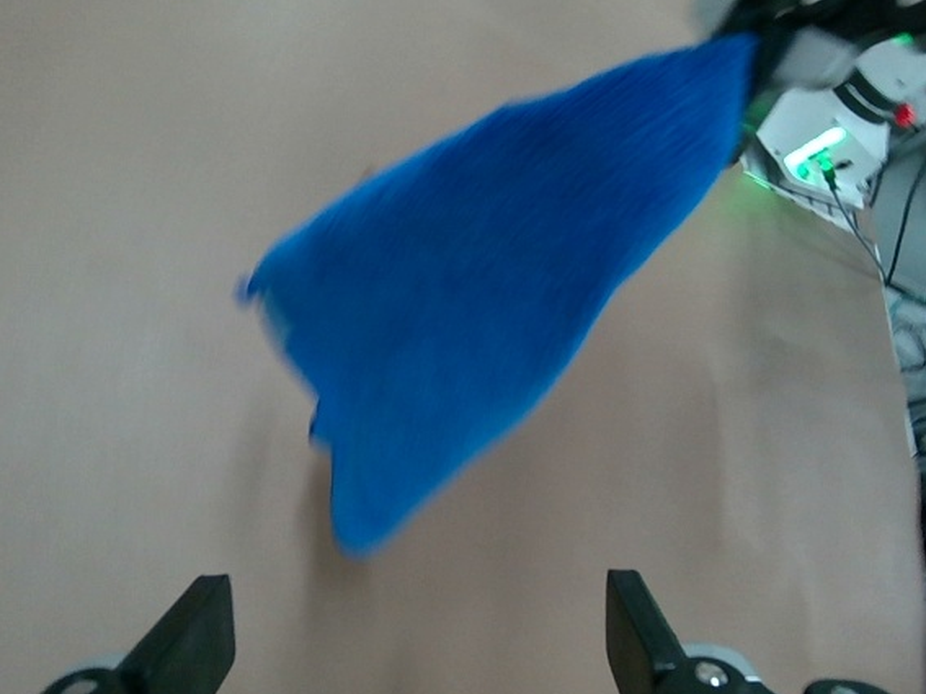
How far off is the towel from whoever took this picture? Round it. Reply in plain English.
Answer:
The distance from the camera to the towel is 0.24 m.
Judging by the image, how wide do you think the towel is? Round it. Reply in plain English.
Answer:
The estimated width of the towel is 0.09 m.
wondering how long the towel is
Round it. Reply in plain English.
Answer:
The overall length of the towel works out to 0.21 m.
